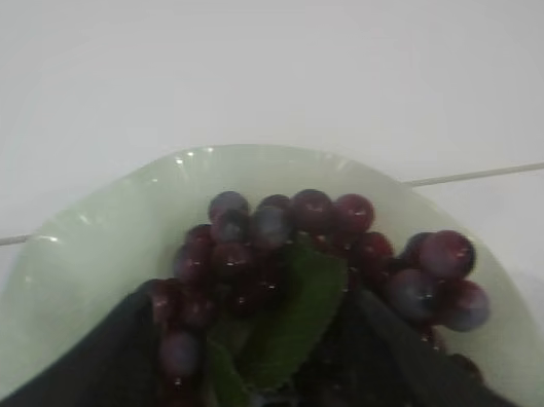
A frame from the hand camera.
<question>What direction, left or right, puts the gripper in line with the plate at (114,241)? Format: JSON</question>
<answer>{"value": "left"}</answer>
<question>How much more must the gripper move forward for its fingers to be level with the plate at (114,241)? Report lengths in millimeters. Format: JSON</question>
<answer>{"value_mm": 96}</answer>
